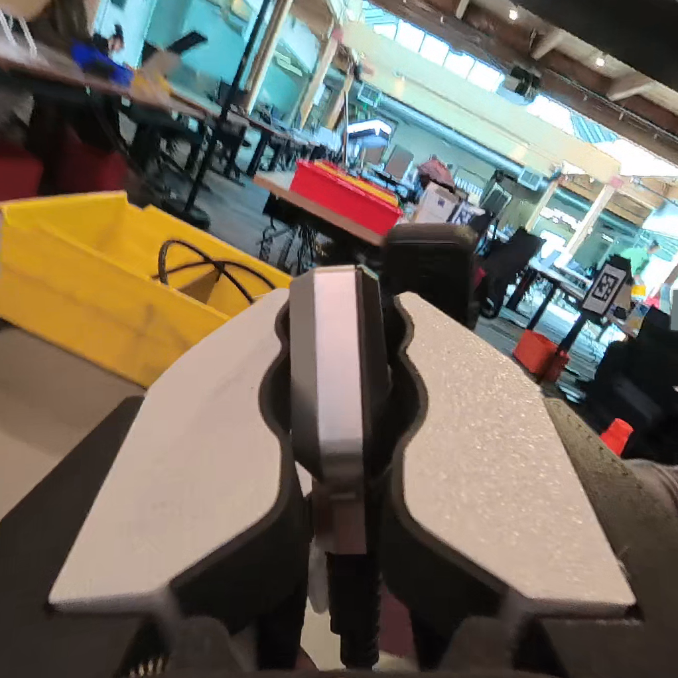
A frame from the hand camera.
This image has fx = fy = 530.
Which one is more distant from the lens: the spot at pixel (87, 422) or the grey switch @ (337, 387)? The spot at pixel (87, 422)
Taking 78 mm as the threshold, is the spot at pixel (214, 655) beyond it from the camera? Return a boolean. False
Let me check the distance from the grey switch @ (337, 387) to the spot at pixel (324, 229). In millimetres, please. 1856 mm
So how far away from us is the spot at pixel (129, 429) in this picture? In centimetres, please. 8.6 cm
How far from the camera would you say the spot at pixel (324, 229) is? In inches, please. 75.0 in
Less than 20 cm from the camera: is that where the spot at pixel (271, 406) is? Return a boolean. True
